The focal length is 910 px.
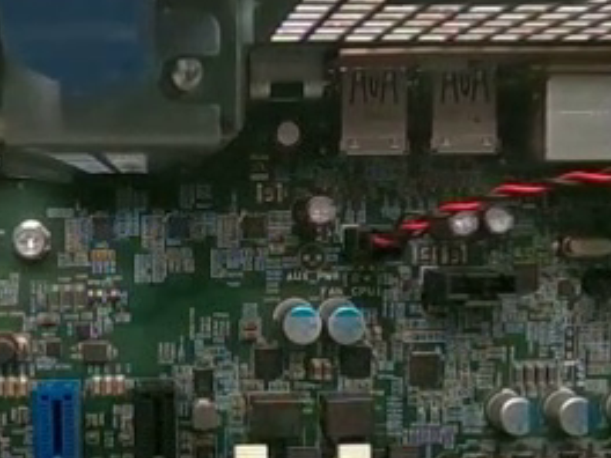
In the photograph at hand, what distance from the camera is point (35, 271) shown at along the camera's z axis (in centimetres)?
18.7

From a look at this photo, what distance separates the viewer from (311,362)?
197 mm

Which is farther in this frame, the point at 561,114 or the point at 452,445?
the point at 452,445

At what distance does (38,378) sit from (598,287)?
0.400 ft

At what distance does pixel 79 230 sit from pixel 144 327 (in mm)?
25

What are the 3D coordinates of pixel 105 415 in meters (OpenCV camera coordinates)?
(-0.043, 0.040, 0.190)

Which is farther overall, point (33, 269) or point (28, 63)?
point (33, 269)

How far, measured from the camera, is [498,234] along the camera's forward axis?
7.52 inches

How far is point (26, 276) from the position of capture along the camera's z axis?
7.33 inches

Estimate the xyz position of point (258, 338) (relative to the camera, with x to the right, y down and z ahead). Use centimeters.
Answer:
(-1.0, 2.3, 19.5)

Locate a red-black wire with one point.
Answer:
(598, 176)

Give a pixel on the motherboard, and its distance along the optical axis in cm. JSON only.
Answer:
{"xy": [137, 276], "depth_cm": 19.0}

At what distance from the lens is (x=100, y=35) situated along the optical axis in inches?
2.80

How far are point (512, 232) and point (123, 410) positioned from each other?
0.300 ft

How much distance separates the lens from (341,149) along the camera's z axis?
18.1 cm

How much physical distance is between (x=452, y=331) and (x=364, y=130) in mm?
50

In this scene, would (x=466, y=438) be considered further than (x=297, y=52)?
Yes

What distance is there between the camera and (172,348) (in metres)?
0.192

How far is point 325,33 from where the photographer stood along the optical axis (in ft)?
0.491
